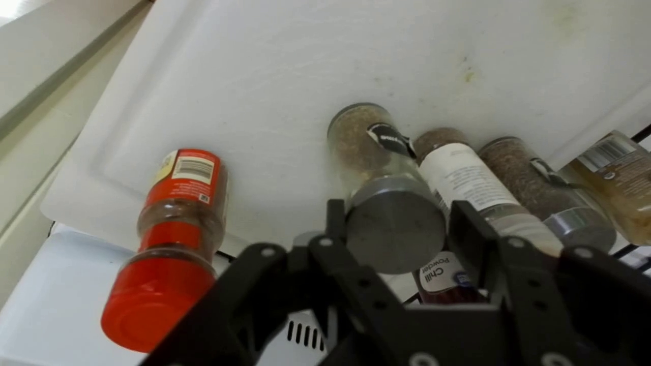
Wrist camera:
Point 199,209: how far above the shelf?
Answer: About 55 millimeters.
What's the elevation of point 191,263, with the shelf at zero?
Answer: About 90 millimeters.
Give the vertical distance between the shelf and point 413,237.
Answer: About 100 millimeters.
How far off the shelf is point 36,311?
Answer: About 30 millimeters.
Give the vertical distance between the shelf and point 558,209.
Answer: About 73 millimeters.
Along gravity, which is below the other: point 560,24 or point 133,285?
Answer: Point 560,24.
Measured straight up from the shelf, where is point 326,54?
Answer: About 0 millimeters.
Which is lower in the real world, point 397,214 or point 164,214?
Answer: Point 164,214.
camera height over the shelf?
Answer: About 205 millimeters.
